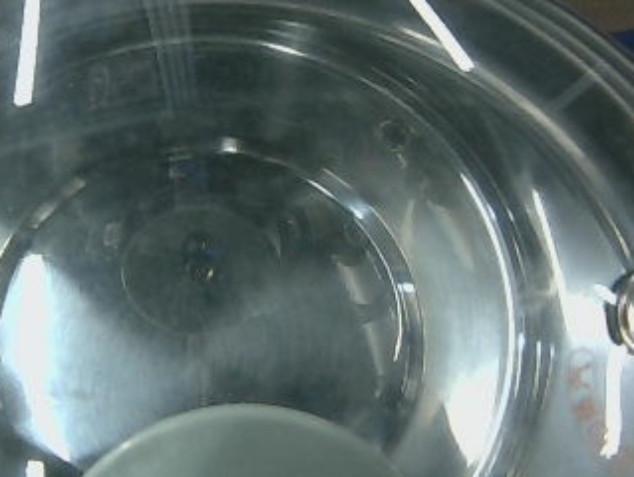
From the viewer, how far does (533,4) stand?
0.599ft

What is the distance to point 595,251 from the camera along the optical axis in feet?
0.717

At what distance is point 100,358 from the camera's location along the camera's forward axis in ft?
0.885

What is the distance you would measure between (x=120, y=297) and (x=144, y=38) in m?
0.092

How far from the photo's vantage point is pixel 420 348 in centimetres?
27.7

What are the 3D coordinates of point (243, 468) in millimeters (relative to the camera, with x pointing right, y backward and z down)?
(-12, -152, 37)

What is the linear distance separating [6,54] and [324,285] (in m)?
0.123

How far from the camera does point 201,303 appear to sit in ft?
0.896

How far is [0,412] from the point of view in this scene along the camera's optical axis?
10.17 inches

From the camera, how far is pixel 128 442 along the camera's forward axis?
0.514 feet

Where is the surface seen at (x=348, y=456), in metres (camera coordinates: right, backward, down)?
(0.005, -0.160, 0.037)

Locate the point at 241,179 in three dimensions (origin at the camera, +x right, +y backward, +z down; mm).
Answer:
(-22, -261, -17)

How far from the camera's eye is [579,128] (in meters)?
0.198

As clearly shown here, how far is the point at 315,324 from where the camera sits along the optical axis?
0.280 metres
